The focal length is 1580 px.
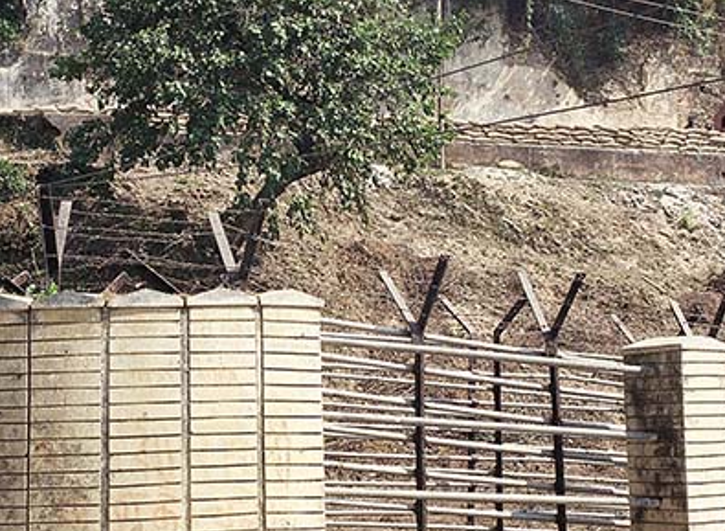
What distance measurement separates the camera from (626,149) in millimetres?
24683

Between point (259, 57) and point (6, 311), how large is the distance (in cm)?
1152

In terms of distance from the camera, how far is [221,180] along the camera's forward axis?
20.8 m

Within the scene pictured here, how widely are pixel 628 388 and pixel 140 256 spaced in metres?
11.7

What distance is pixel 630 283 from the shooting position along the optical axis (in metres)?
20.6

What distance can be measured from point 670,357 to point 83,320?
277 cm

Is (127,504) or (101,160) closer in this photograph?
(127,504)

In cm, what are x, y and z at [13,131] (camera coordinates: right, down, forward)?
(-492, -189, 2218)

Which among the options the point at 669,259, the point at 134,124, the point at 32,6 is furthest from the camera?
the point at 32,6

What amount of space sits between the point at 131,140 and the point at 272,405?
39.2 ft

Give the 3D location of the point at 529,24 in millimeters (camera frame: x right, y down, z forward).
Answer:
(3030, -4367, 28749)

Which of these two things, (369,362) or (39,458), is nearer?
(39,458)

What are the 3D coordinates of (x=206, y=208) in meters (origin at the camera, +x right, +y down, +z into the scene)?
(-2.00, -0.73, 20.22)

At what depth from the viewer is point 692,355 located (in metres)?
7.48

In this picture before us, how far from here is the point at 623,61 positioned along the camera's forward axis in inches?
1153

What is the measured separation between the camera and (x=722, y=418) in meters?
7.59

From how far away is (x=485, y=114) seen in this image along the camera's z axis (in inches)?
1115

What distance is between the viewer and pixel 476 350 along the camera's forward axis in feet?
28.5

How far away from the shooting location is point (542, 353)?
8.25 meters

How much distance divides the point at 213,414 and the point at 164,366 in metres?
0.29

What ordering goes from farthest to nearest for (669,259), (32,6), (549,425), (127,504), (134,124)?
1. (32,6)
2. (669,259)
3. (134,124)
4. (549,425)
5. (127,504)

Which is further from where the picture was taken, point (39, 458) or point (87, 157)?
point (87, 157)

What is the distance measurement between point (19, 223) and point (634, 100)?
13.8 metres
